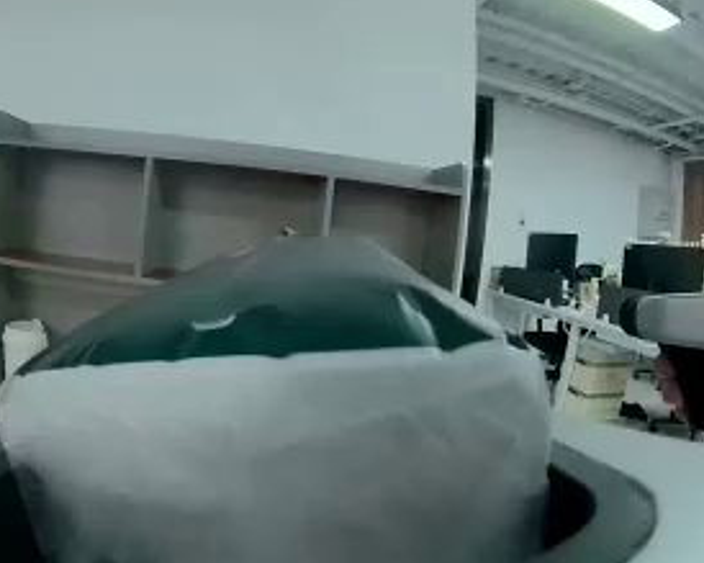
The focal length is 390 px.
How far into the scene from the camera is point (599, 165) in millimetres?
4398

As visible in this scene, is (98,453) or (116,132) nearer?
(98,453)

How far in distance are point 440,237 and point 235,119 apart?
1.557 feet

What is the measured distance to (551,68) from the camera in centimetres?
351.3

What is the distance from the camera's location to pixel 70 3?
0.549 meters

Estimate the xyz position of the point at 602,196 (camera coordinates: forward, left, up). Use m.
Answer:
(4.460, -3.086, 0.942)

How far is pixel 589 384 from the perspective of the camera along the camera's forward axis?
2723 mm

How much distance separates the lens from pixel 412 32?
2.548 ft

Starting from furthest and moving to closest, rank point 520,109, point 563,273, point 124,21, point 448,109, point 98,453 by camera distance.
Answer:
point 520,109 > point 563,273 > point 448,109 > point 124,21 > point 98,453

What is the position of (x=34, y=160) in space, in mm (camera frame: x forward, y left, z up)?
(583, 627, 233)

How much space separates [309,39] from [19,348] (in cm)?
86.5

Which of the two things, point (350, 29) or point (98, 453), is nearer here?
point (98, 453)

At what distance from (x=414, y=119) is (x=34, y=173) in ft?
2.678

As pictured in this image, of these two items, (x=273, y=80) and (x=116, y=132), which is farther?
(x=273, y=80)

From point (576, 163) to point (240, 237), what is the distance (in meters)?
4.730

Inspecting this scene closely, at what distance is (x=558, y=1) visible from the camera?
7.674ft

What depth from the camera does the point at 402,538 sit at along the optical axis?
0.067 m

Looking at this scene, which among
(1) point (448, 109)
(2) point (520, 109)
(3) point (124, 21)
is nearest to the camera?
(3) point (124, 21)

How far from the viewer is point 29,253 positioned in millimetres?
579

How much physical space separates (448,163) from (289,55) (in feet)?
1.367

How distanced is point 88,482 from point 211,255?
71.8 cm

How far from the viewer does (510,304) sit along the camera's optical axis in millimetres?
3587

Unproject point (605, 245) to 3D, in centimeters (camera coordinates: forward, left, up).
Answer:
(456.0, -312.6, 36.8)
